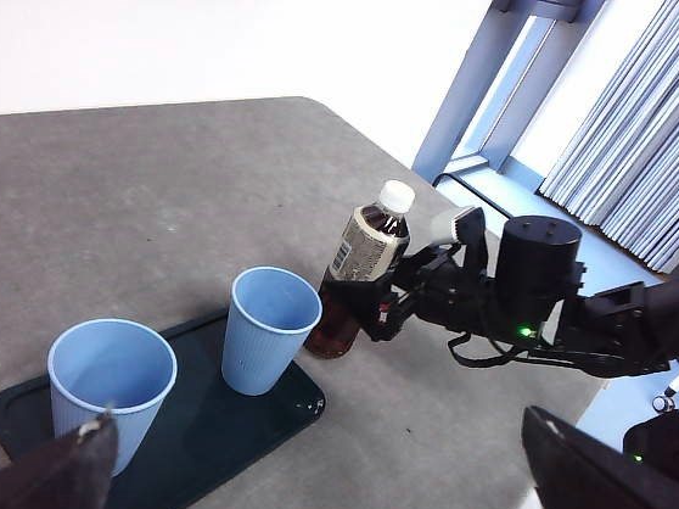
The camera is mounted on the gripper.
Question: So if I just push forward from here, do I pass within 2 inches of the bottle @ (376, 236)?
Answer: no

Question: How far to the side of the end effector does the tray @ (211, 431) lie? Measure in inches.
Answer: Around 4.0 inches left.

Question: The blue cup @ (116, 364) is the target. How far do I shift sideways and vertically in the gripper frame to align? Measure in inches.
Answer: The sideways and vertical offset from the gripper's axis to the blue cup @ (116, 364) is 6.3 inches left and 5.1 inches down.

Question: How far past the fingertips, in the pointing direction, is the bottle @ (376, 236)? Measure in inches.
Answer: About 16.0 inches.

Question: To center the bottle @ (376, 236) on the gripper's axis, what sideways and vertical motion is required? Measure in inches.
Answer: To center the bottle @ (376, 236) on the tool axis, the gripper moves 2.0 inches right and 2.5 inches down.

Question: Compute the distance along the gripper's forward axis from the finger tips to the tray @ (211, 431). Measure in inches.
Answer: 12.5 inches.

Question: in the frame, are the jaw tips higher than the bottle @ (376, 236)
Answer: No.

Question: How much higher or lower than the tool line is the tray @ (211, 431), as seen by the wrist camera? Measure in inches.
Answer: 8.6 inches down in the tool frame.

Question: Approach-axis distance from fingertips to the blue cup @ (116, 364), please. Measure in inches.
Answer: Around 10.8 inches forward.

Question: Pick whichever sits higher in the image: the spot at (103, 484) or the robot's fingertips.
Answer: The robot's fingertips are higher in the image.

